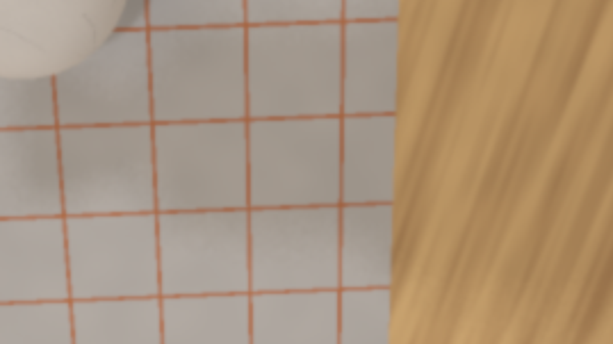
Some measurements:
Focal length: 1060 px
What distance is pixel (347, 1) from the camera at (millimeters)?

232

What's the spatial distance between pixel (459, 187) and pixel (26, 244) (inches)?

4.0

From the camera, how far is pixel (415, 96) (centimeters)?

24.1

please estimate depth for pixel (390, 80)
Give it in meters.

0.238

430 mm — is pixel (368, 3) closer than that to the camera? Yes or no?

Yes.

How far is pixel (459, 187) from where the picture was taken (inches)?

9.8

